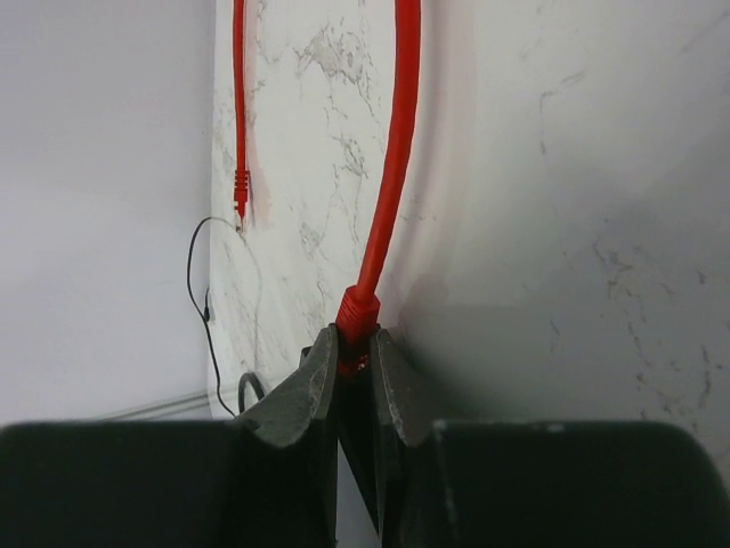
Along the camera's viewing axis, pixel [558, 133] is 3.2 in out.
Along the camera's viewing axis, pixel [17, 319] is 22.1 in out.
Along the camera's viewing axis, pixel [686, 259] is 2.5 in out.
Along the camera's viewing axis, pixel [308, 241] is 8.4 in out.
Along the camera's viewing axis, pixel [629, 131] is 2.7 in out.
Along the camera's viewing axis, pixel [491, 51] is 3.6 in out.
